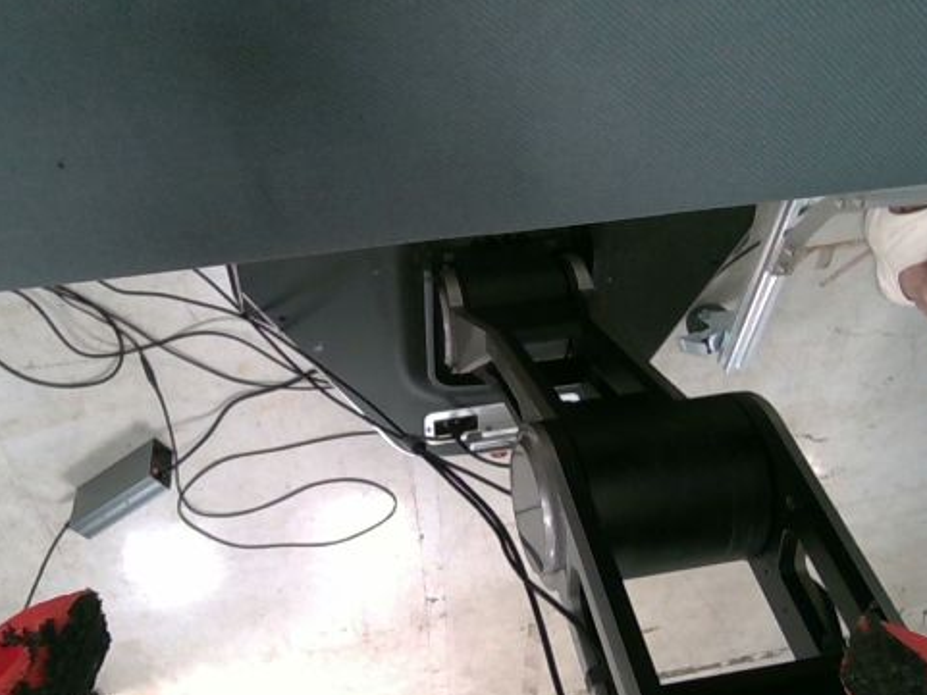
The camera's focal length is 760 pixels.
Query: Hey, how wide's the grey power brick located at 126,489 (millimetres)? Use a full sentence.
Result: In reality, the grey power brick located at 126,489 is 76 millimeters wide.
Query: Tell me the actual length of the grey power brick located at 126,489. I need it in millimetres. Use a full sentence.
Result: The actual length of the grey power brick located at 126,489 is close to 186 millimeters.
Query: From the camera, how far is the grey power brick located at 126,489 (millimetres)? Use a full sentence.
Result: Relative to the camera, the grey power brick located at 126,489 sits at a depth of 1076 millimeters.
